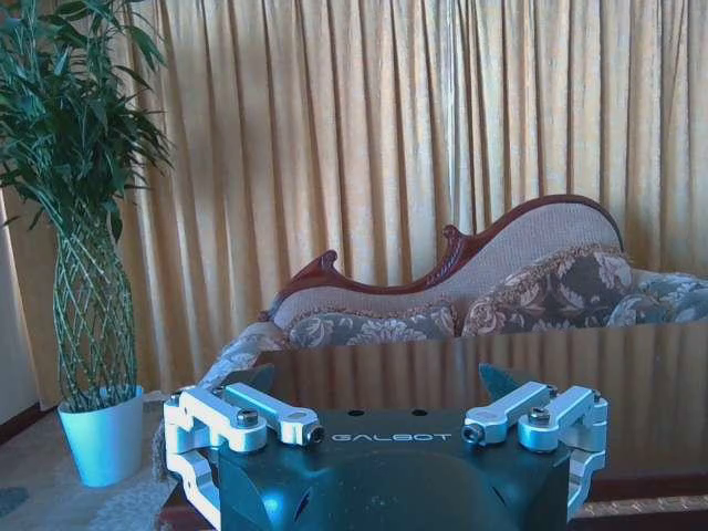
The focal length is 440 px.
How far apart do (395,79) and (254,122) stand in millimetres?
819

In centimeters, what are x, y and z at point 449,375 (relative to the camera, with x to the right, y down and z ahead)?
(14.0, 15.6, 65.2)

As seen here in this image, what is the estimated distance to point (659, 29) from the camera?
8.054ft

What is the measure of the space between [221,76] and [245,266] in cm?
105.6

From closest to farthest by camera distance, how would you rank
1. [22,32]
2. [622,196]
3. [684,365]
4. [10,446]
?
[684,365] → [22,32] → [10,446] → [622,196]

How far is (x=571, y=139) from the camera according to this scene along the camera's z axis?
2.523 metres

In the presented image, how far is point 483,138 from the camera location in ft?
8.187

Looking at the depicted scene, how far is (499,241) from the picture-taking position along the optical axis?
1992 mm

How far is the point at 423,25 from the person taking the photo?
7.795 feet

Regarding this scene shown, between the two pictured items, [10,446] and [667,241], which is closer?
[10,446]

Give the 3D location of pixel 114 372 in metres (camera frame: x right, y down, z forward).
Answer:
(-1.061, 0.442, 1.900)

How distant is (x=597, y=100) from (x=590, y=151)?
0.287 metres

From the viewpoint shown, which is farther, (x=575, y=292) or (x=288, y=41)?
(x=288, y=41)

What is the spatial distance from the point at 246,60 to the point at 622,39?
6.964ft

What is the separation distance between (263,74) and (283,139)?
14.40 inches

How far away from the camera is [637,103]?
2508 millimetres

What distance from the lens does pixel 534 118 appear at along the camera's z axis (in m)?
2.494

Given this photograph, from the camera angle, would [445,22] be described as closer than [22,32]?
No

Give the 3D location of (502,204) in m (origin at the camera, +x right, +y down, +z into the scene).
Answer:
(0.861, -0.397, 2.555)

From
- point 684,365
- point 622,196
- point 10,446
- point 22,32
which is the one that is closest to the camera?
point 684,365

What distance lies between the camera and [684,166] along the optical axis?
2550 millimetres

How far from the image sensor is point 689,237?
2.594 metres

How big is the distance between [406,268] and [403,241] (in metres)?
0.158
